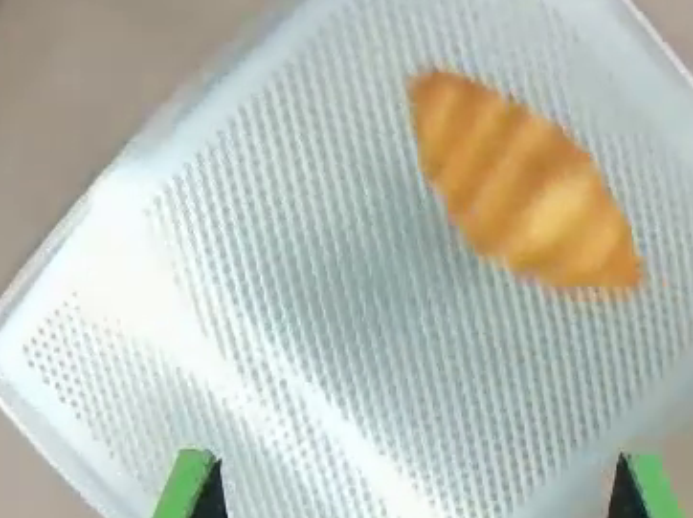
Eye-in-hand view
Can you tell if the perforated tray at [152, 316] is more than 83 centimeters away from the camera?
No.
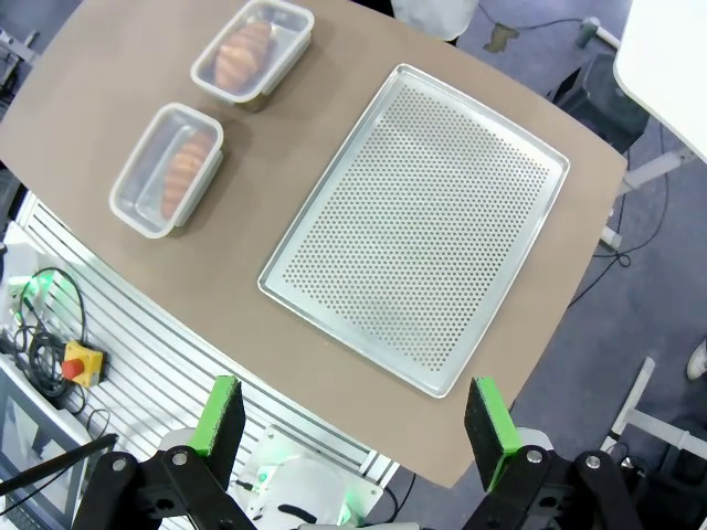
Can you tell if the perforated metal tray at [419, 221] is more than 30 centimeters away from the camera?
Yes.
